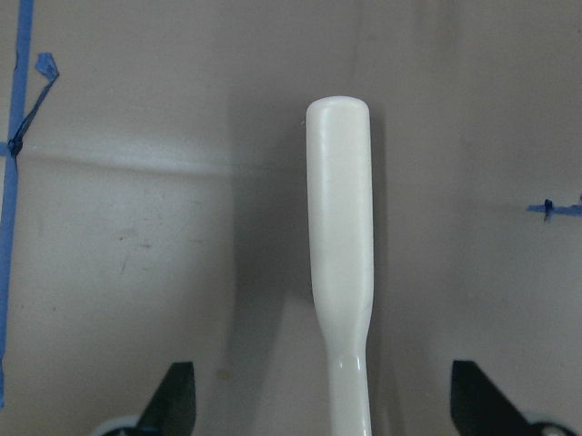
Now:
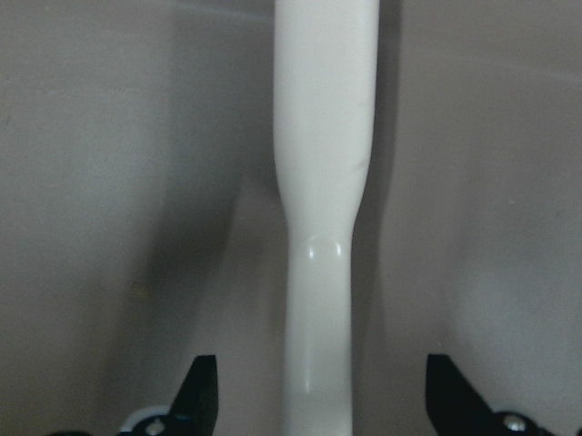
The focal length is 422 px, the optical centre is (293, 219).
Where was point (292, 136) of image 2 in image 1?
[325, 293]
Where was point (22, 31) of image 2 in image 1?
[127, 201]
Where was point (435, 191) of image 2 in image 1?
[420, 292]
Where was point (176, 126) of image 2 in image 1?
[239, 260]
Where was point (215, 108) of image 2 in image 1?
[264, 246]
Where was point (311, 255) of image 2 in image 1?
[341, 366]
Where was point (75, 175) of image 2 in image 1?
[172, 297]
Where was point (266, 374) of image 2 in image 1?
[311, 423]
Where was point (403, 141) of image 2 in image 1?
[396, 259]
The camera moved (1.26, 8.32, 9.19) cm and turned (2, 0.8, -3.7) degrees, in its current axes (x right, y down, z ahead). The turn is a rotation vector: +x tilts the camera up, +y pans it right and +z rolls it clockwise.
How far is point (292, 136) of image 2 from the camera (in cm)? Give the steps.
Match in image 1: (325, 293)
Lens distortion: small
Corrected for the turn = (325, 293) rotated by (-2, -0.8, 3.7) degrees = (314, 310)
Shift in y = 310 - 136 = 174 px
Pixels from centre = 310 - 219 = 91 px
Depth = (focal length * move down - pixels from centre * move ahead) / shift = (422 * 8.32 - 91 * 9.19) / 174 = (3511.04 - 836.29) / 174 = 2674.75 / 174 = 15.4 cm
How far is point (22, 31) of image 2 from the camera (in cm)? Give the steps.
Match in image 1: (127, 201)
Lens distortion: small
Corrected for the turn = (127, 201) rotated by (-2, -0.8, 3.7) degrees = (121, 205)
Shift in y = 205 - 31 = 174 px
Pixels from centre = 205 - 219 = -14 px
Depth = (focal length * move down - pixels from centre * move ahead) / shift = (422 * 8.32 - (-14) * 9.19) / 174 = (3511.04 - (-128.66)) / 174 = 3639.7 / 174 = 20.9 cm
